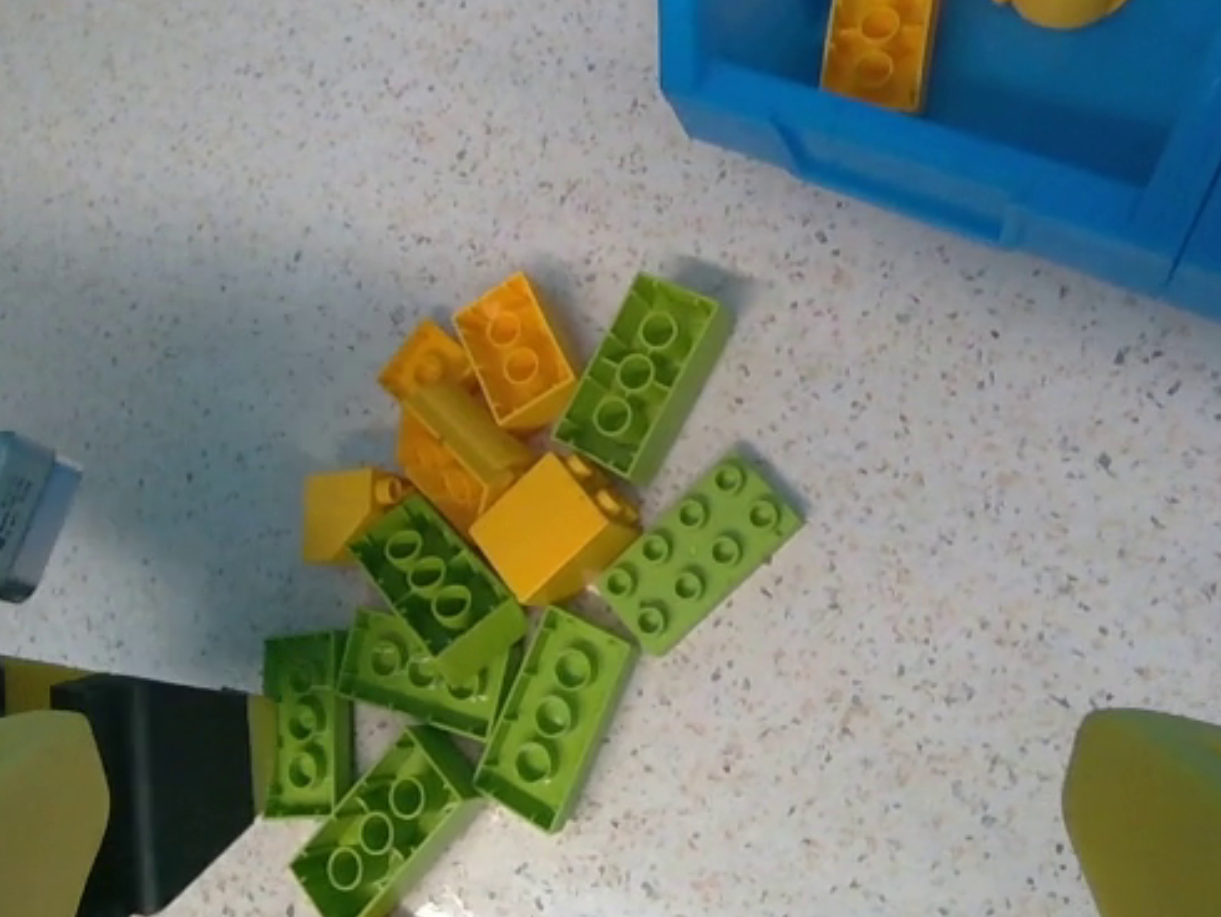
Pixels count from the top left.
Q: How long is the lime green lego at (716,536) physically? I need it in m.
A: 0.063 m
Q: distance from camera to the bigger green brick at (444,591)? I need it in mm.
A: 314 mm
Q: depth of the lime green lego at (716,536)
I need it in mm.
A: 305 mm
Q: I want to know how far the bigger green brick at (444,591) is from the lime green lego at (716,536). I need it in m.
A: 0.088 m
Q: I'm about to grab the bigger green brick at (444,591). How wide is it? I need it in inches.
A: 1.2 in
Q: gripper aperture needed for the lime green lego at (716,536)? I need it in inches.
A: 1.3 in
